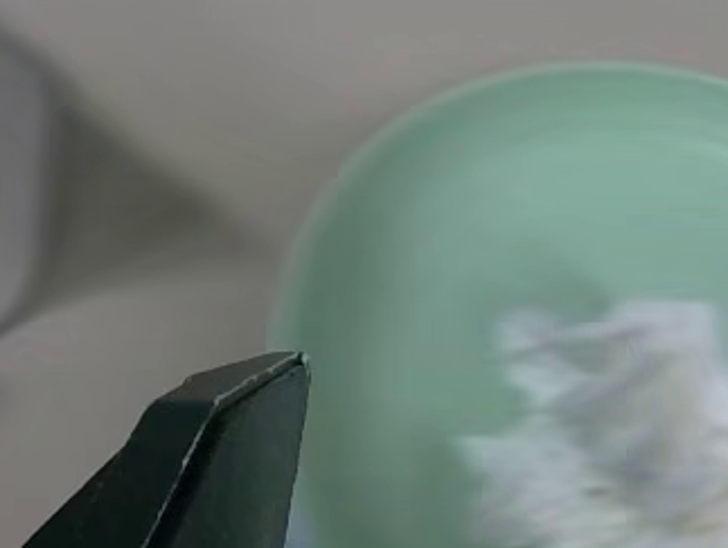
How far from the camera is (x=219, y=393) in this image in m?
0.083

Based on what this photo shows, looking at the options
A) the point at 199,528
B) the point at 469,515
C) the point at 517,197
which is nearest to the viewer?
the point at 199,528

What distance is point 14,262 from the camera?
177 mm

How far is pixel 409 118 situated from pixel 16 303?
0.311 feet

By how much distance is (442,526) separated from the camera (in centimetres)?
15.9

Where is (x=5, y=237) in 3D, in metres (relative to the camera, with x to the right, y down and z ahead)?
(-0.068, -0.007, 0.180)

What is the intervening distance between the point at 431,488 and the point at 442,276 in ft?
0.159

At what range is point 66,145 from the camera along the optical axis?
0.199m

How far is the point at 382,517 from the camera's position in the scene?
156 mm

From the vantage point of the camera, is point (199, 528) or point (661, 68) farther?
point (661, 68)

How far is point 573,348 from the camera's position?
7.34 inches

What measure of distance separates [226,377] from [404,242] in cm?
10.7

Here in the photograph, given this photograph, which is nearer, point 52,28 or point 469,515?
point 469,515

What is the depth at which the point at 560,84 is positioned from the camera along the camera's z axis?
235 millimetres

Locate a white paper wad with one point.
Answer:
[641,456]

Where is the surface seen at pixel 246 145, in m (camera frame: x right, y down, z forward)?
(-0.026, -0.029, 0.207)

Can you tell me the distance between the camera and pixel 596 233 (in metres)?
0.207

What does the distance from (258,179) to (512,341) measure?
0.217 ft
